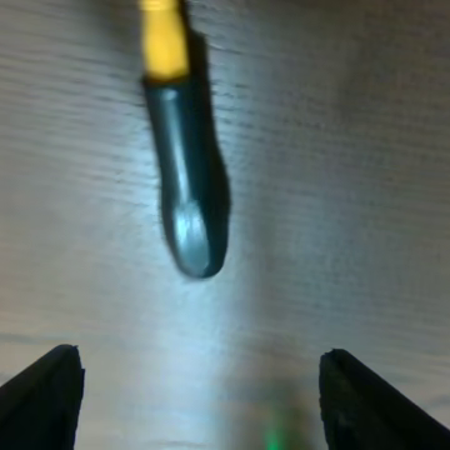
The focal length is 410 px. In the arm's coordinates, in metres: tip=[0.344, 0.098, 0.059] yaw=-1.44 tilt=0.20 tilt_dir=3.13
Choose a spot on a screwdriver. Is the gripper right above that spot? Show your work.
Screwdriver: at (190, 204)
Going straight down, the gripper lands at: (205, 232)
Gap right in the image ≈ -0.006 m
Gap up in the image ≈ 0.011 m
Image right, in the arm's axes = (cos(yaw), sin(yaw)) = (cos(-1.44), sin(-1.44)) = (0.130, -0.991)
Image up, in the arm's axes = (-sin(yaw), cos(yaw)) = (0.991, 0.130)
Move = gap right × image right + gap up × image up = -0.006 × (0.130, -0.991) + 0.011 × (0.991, 0.130) = (0.010, 0.007) m
New position = tip + move = (0.344, 0.098) + (0.010, 0.007) = (0.354, 0.105) m
Distance to move = √(0.010² + 0.007²) = 0.012 m
Lined up (within 0.02 m)? 0.012 < 0.02, so yes
